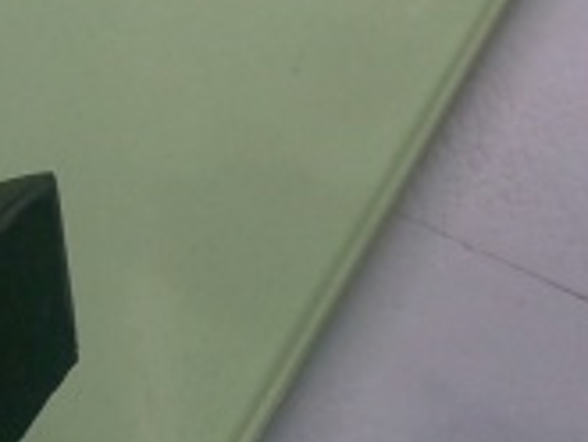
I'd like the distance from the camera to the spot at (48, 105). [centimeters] 22 cm
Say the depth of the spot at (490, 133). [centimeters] 19 cm
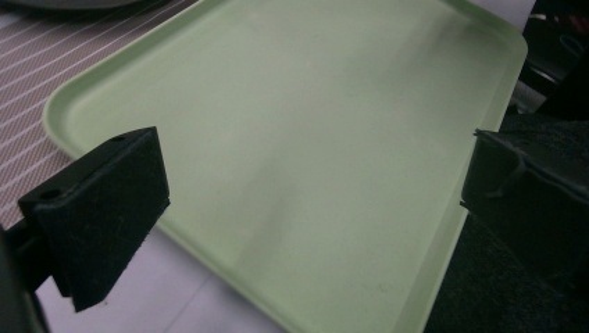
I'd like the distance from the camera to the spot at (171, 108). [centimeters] 21 cm
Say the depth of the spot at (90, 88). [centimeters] 21 cm
